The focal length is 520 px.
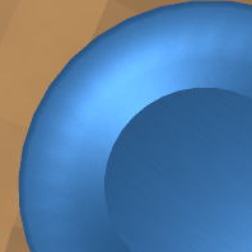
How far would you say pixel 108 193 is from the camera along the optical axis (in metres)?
0.25

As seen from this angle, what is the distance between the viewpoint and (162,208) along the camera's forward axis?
0.25 m

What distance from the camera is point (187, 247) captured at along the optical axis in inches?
9.82

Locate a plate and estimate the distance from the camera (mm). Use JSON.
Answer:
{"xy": [206, 184], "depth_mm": 245}

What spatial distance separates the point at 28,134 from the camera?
0.754 ft
